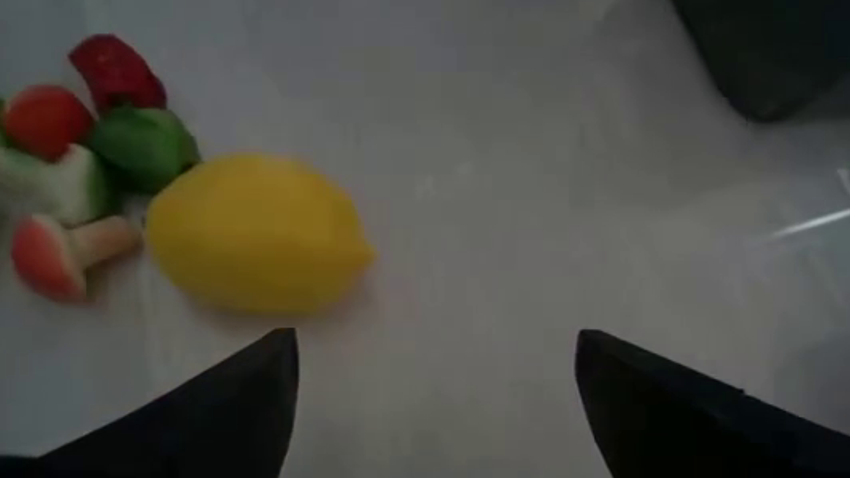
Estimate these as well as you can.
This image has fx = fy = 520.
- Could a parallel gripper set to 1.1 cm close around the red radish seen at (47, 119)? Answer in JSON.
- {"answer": false}
